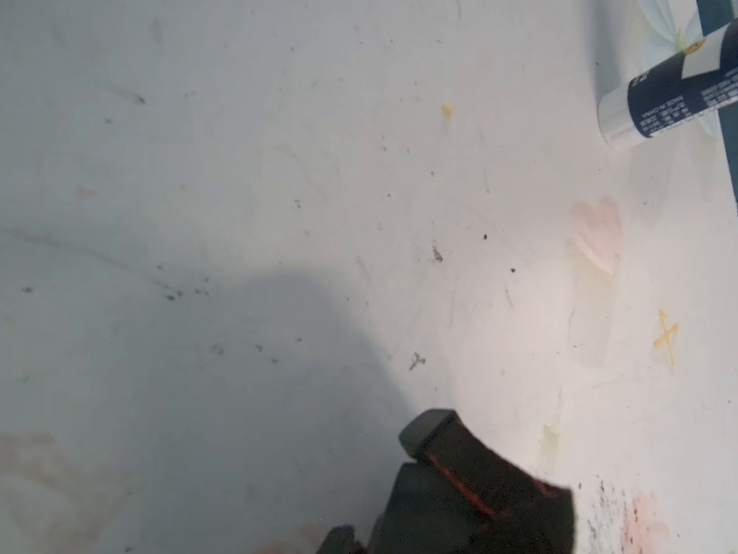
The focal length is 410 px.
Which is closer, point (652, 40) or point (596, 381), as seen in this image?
point (596, 381)

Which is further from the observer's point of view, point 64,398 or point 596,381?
point 596,381

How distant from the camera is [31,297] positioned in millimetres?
87

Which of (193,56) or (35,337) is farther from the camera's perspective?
(193,56)

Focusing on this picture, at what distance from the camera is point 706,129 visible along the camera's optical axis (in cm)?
22.9

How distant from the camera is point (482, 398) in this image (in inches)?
5.07

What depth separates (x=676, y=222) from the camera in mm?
200

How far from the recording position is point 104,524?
8.5 cm

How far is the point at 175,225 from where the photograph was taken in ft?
0.324

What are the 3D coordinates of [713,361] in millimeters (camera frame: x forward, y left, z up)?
(201, -194, -44)

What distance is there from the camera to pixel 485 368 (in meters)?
0.131

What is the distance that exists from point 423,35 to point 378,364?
0.332ft

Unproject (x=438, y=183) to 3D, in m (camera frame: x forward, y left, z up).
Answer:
(0.133, -0.024, 0.028)

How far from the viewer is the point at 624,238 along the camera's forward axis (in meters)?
0.176

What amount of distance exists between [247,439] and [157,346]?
0.027 meters

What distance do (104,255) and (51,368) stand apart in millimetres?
22

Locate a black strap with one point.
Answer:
(496, 509)

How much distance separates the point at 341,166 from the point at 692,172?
218 millimetres
